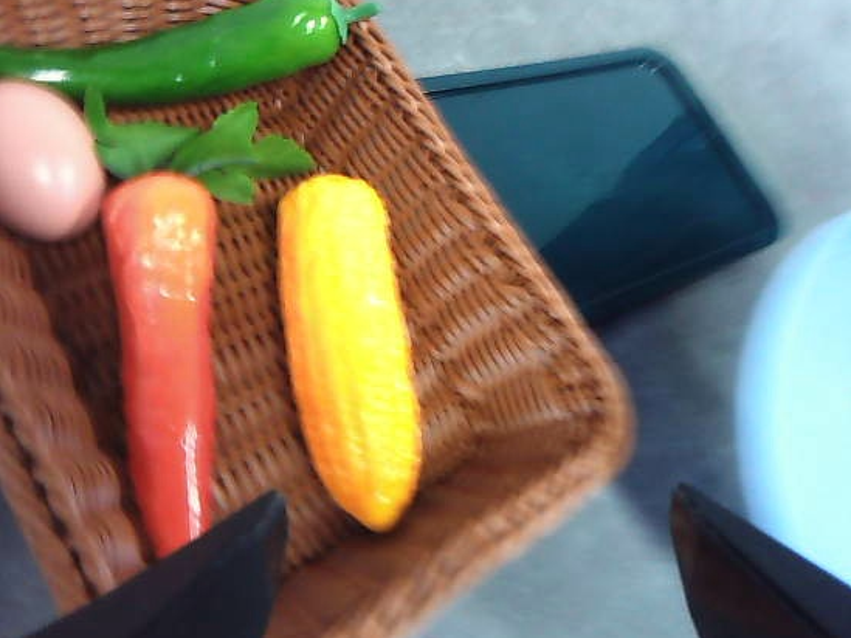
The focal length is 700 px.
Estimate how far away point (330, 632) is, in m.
0.204
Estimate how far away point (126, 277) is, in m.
0.245
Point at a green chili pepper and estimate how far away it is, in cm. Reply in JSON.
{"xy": [192, 59], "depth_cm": 29.6}
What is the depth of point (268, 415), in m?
0.275
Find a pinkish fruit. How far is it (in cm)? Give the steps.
Pixel: (34, 155)
Edges: (40, 85), (40, 239)
Size in pixels = 239 - 85 = 154 px
Real size ≈ 5.5 cm
Distance from the camera = focal length × real size / size in pixels = 700 × 5.5 / 154 = 25.0 cm
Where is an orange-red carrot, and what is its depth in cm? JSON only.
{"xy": [165, 355], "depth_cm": 24.0}
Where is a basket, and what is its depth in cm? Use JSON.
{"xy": [509, 375], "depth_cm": 29.9}
